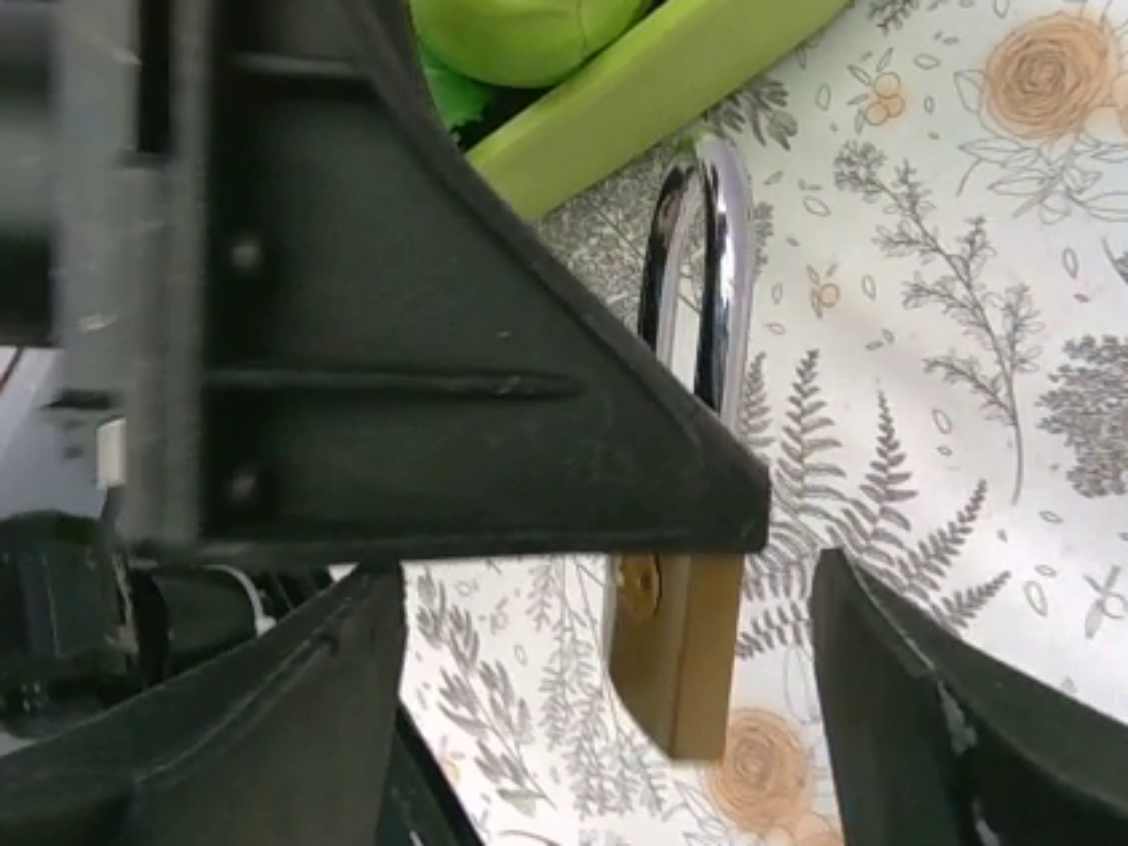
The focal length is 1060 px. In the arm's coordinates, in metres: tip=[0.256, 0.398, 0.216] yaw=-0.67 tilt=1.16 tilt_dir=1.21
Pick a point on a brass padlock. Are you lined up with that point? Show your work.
Brass padlock: at (668, 603)
Going straight down, the gripper lands at: (671, 589)
Error right in the image ≈ -0.002 m
Error up in the image ≈ -0.002 m
Image right, in the arm's axes = (cos(yaw), sin(yaw)) = (cos(-0.67), sin(-0.67)) = (0.784, -0.621)
Image up, in the arm's axes = (-sin(yaw), cos(yaw)) = (0.621, 0.784)
Move = error right × image right + error up × image up = -0.002 × (0.784, -0.621) + (-0.002) × (0.621, 0.784) = (-0.003, 0.000) m
New position = tip + move = (0.256, 0.398) + (-0.003, 0.000) = (0.253, 0.398) m
Length of the move = √((-0.003)² + 0.000²) = 0.003 m
Lined up (within 0.02 m)? 0.003 < 0.02, so yes
